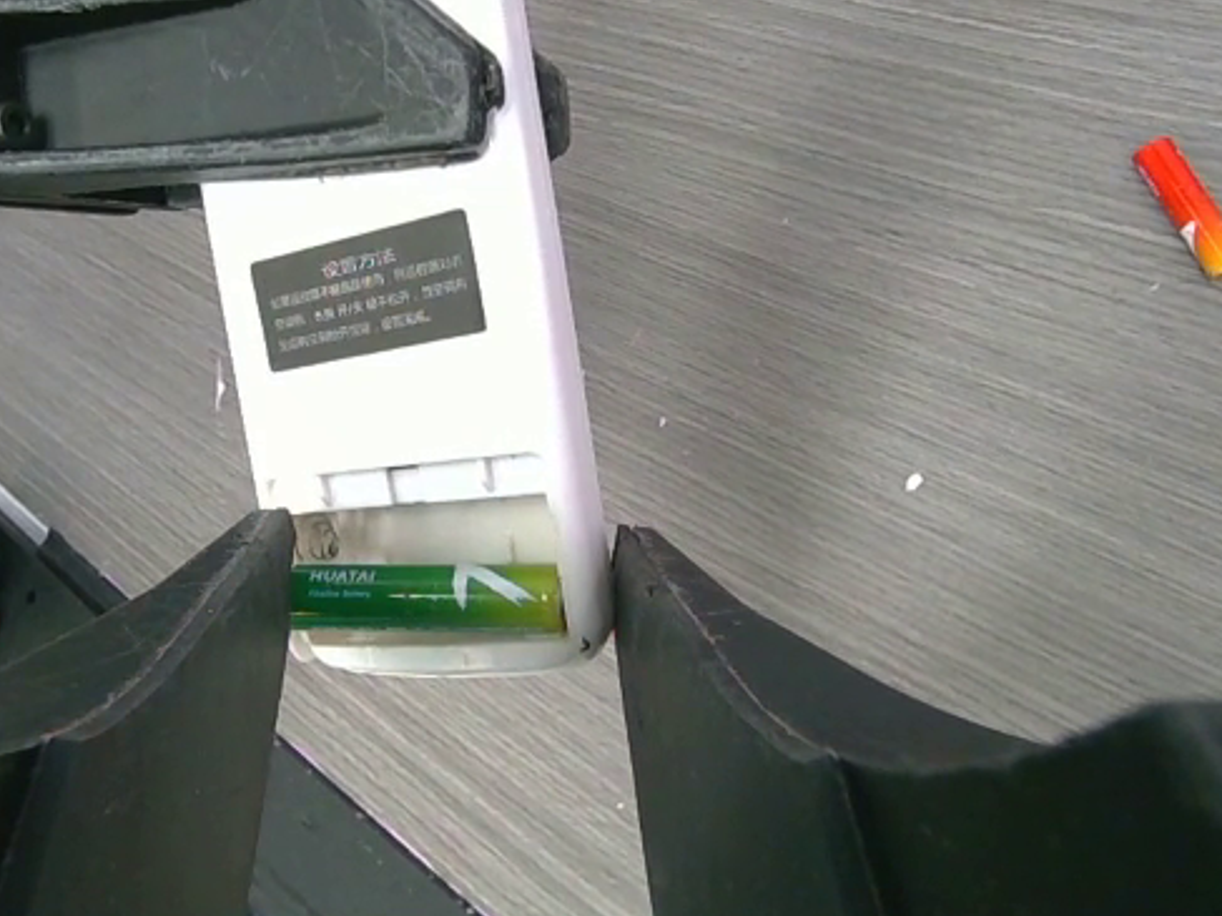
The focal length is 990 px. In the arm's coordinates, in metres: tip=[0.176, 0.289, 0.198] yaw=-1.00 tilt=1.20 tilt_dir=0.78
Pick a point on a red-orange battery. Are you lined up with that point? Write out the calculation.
Red-orange battery: at (1190, 207)
Going straight down, the gripper lands at: (452, 544)
Gap right in the picture ≈ 0.131 m
Gap up in the picture ≈ 0.107 m
Picture right, in the arm's axes = (cos(yaw), sin(yaw)) = (cos(-1.00), sin(-1.00)) = (0.540, -0.841)
Picture up, in the arm's axes = (-sin(yaw), cos(yaw)) = (0.841, 0.540)
Move = gap right × picture right + gap up × picture up = 0.131 × (0.540, -0.841) + 0.107 × (0.841, 0.540) = (0.161, -0.052) m
Target = tip + move = (0.176, 0.289) + (0.161, -0.052) = (0.337, 0.237) m
Length of the move = √(0.161² + (-0.052)²) = 0.169 m
Lined up (within 0.02 m)? 0.169 ≥ 0.02, so no
